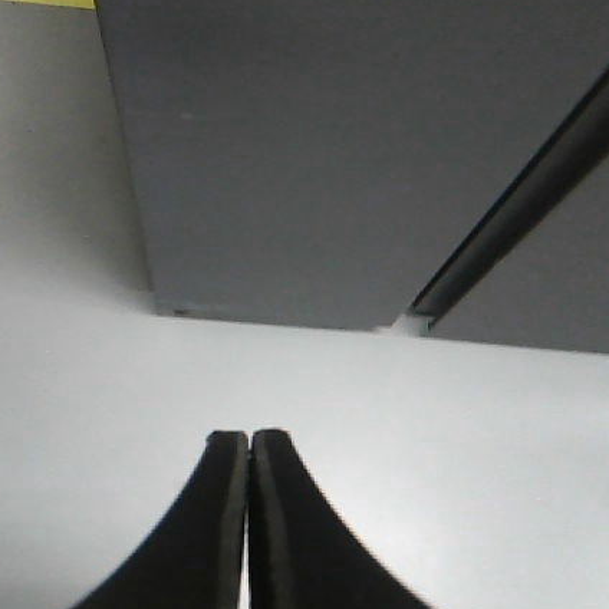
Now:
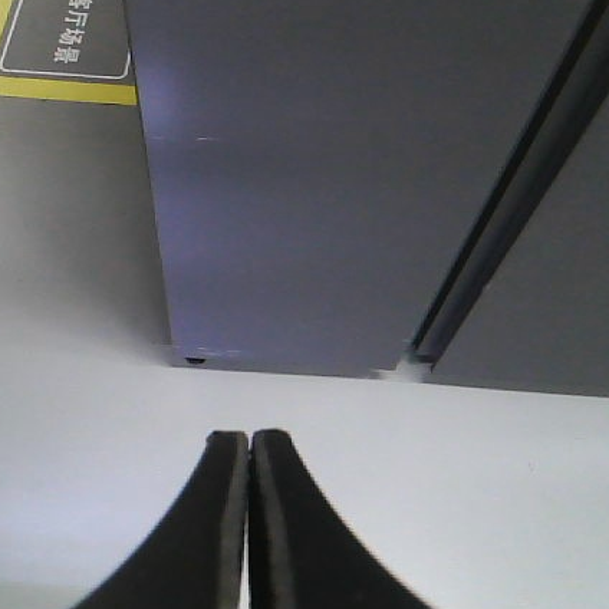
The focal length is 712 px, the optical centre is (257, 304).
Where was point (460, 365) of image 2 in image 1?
[461, 324]
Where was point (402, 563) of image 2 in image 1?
[390, 525]
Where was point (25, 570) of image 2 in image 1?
[6, 528]
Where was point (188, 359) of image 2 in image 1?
[175, 311]
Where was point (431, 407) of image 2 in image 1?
[427, 363]
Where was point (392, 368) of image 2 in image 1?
[390, 324]
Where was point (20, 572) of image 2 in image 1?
[2, 529]
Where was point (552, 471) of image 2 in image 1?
[547, 432]
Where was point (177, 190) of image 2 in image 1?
[162, 159]
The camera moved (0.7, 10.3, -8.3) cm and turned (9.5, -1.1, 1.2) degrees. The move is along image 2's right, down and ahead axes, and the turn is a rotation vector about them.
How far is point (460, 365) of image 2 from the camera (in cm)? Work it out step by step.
In image 1: (461, 324)
Lens distortion: small
With the camera's turn undone = (461, 324) rotated by (-9.5, 1.1, -1.2) degrees = (481, 440)
Shift in y = 440 − 365 = 75 px
Pixels from centre = 440 − 304 = 136 px
Depth = (focal length × move down − pixels from centre × move ahead) / shift = (712 × 10.3 − 136 × (-8.3)) / 75 = (7333.6 − (-1128.8)) / 75 = 8462.4 / 75 = 112.8 cm
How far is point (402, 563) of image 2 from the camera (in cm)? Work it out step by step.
In image 1: (390, 525)
Lens distortion: small
With the camera's turn undone = (390, 525) rotated by (-9.5, 1.1, -1.2) degrees = (420, 661)
Shift in y = 661 − 563 = 98 px
Pixels from centre = 661 − 304 = 357 px
Depth = (focal length × move down − pixels from centre × move ahead) / shift = (712 × 10.3 − 357 × (-8.3)) / 98 = (7333.6 − (-2963.1)) / 98 = 10296.7 / 98 = 105.1 cm
